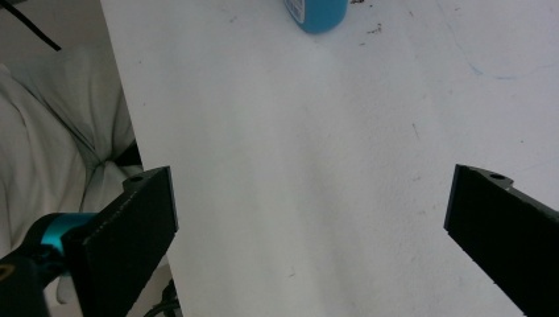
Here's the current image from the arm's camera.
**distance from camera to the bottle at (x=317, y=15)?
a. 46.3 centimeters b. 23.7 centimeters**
b.

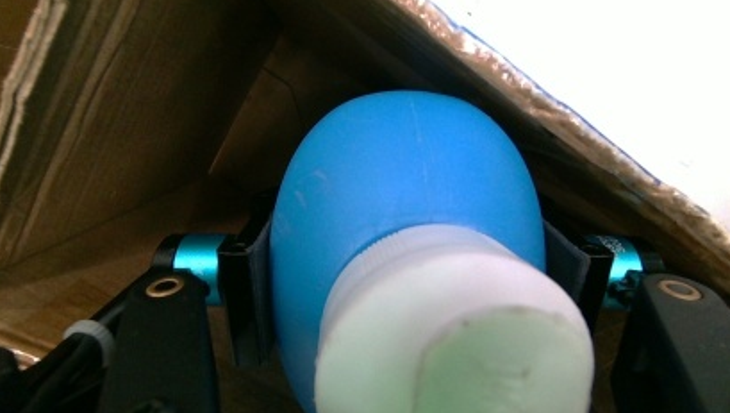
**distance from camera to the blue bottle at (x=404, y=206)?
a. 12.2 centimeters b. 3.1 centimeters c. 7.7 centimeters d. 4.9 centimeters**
c.

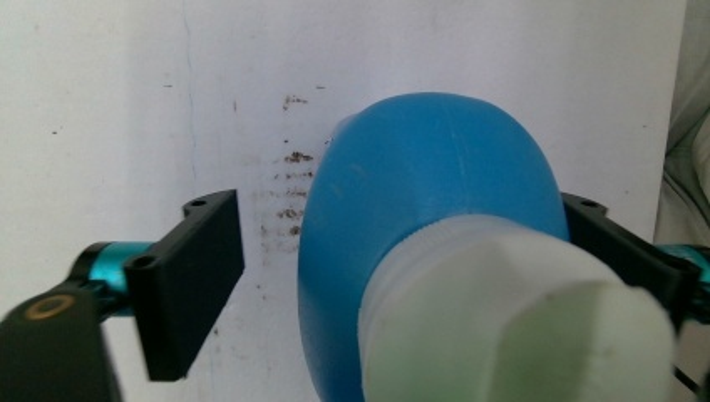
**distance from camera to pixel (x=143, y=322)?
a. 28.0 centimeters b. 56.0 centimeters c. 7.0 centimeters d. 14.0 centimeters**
c.

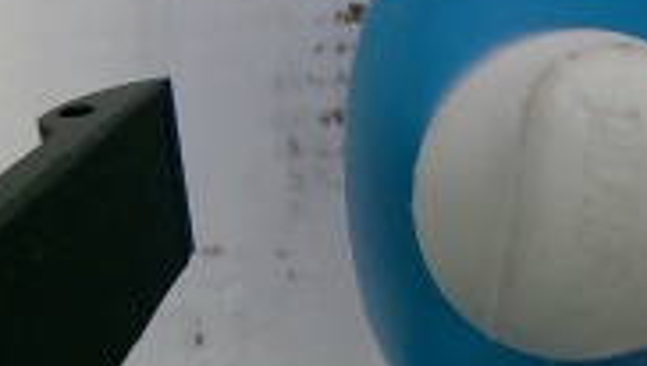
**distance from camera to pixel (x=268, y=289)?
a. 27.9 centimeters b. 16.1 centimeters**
a.

